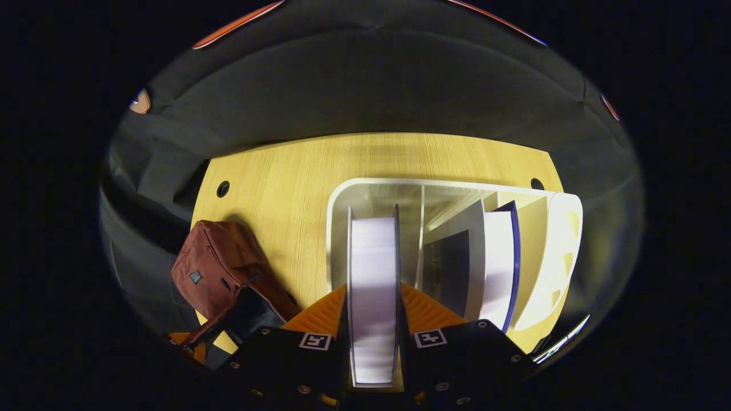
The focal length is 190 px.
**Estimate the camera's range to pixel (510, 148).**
Along the camera's viewing axis, pixel (510, 148) is 351 mm out.

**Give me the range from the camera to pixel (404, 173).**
Relative to the camera, pixel (404, 173) sits at a depth of 359 mm.

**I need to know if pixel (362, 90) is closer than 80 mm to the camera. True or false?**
False

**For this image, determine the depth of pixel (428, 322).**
Pixel (428, 322) is at a depth of 75 mm.

